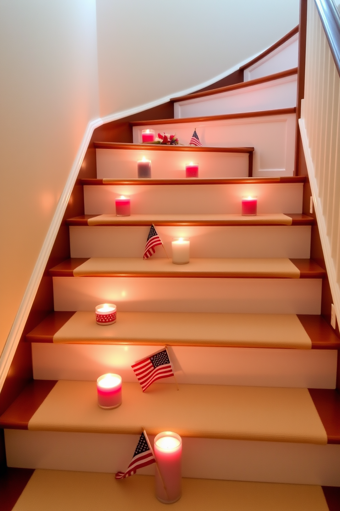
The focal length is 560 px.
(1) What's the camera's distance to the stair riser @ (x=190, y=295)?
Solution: Its depth is about 78.0 in.
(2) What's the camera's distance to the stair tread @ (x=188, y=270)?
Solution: Its depth is about 76.4 in.
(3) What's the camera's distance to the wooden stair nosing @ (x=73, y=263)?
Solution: Its depth is about 81.8 in.
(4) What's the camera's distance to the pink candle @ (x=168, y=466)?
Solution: Its depth is about 61.6 in.
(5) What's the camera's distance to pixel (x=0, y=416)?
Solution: Its depth is about 66.2 in.
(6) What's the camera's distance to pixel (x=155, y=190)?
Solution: Its depth is about 90.2 in.
